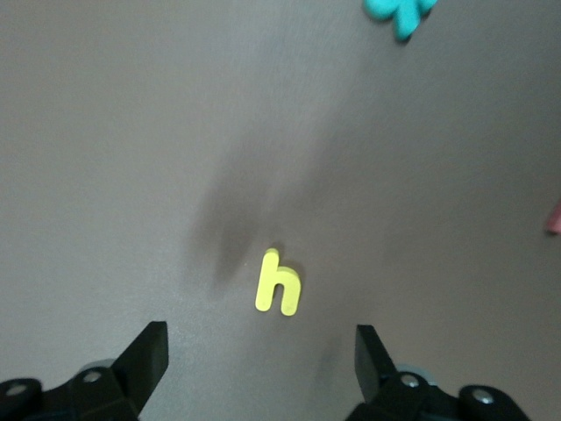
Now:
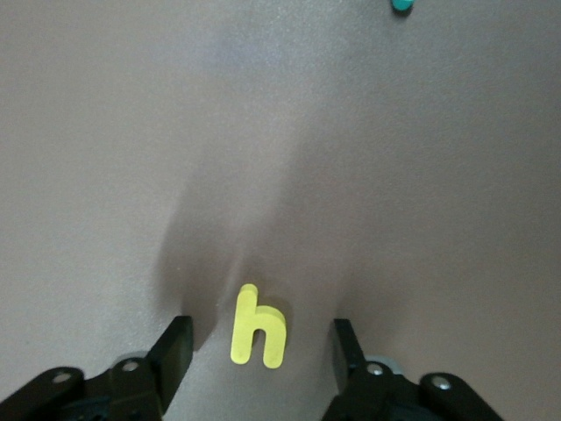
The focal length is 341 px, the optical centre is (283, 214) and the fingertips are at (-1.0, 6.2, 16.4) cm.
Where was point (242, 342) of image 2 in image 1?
[265, 293]
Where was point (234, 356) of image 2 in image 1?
[258, 304]
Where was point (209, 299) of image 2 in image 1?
[239, 258]
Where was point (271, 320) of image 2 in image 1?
[289, 277]
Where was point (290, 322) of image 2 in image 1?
[304, 280]
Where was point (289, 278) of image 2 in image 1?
[305, 245]
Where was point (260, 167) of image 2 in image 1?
[286, 156]
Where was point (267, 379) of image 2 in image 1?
[284, 325]
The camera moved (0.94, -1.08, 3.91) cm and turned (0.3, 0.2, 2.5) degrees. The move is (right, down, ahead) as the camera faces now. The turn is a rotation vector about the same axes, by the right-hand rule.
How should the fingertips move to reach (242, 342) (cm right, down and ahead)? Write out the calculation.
Match in image 1: (265, 293)
Lens distortion: small
Without the rotation = (265, 293) rotated by (-0.3, -0.2, -2.5) degrees = (267, 296)
Parallax in y = 296 - 342 = -46 px
Pixels from centre = 296 - 214 = 82 px
Depth = (focal length * move down - pixels from centre * move ahead) / parallax = (341 * (-1.08) - 82 * 3.91) / (-46) = (-368.28 - 320.62) / (-46) = -688.9 / (-46) = 15.0 cm
Right of the camera = (x - centre x) * depth / focal length = (242 - 283) * 15.0 / 341 = -1.8 cm
Down from the camera = (y - centre y) * depth / focal length = (342 - 214) * 15.0 / 341 = 5.6 cm
Offset = (right, down, depth) - fingertips = (-1.8, 5.6, 15.0) - (-1.0, 6.2, 16.4) = (-0.8, -0.6, -1.4) cm
Is that point where the fingertips would close? yes
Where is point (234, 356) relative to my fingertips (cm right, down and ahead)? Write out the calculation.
Match in image 1: (258, 304)
Lens distortion: small
Without the rotation = (258, 304) rotated by (-0.3, -0.2, -2.5) degrees = (261, 307)
Parallax in y = 307 - 356 = -49 px
Pixels from centre = 307 - 214 = 93 px
Depth = (focal length * move down - pixels from centre * move ahead) / parallax = (341 * (-1.08) - 93 * 3.91) / (-49) = (-368.28 - 363.63) / (-49) = -731.91 / (-49) = 14.9 cm
Right of the camera = (x - centre x) * depth / focal length = (234 - 283) * 14.9 / 341 = -2.1 cm
Down from the camera = (y - centre y) * depth / focal length = (356 - 214) * 14.9 / 341 = 6.2 cm
Offset = (right, down, depth) - fingertips = (-2.1, 6.2, 14.9) - (-1.0, 6.2, 16.4) = (-1.1, 0.0, -1.5) cm
Is that point where the fingertips would close? yes
